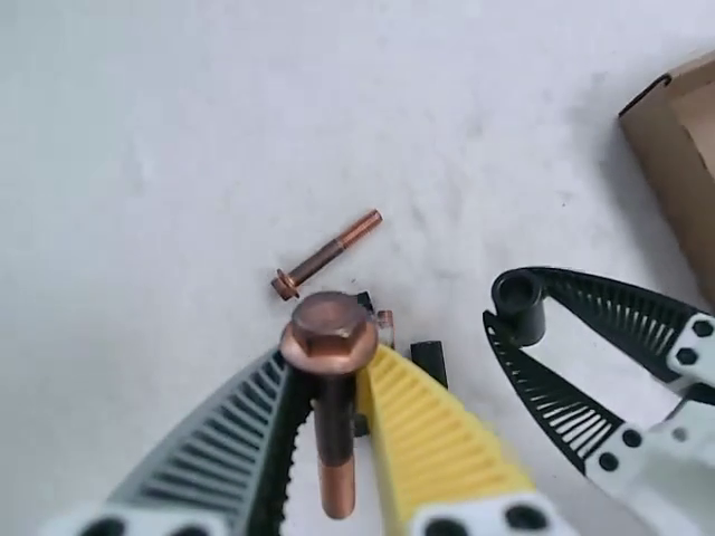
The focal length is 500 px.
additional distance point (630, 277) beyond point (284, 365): 190 mm
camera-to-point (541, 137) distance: 323 mm
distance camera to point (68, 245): 340 mm
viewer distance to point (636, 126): 313 mm
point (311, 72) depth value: 343 mm
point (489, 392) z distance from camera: 302 mm
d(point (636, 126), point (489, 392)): 187 mm
